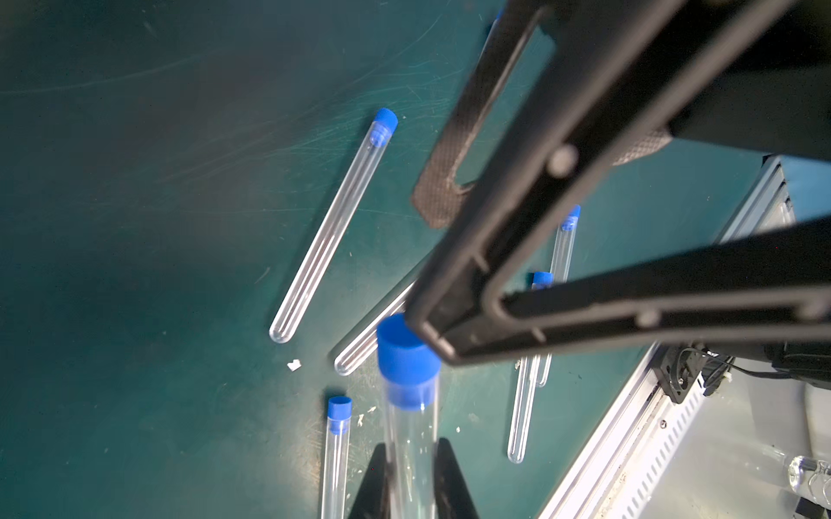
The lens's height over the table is 20 cm.
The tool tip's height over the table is 11 cm.
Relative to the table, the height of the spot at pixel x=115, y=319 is 0 cm.
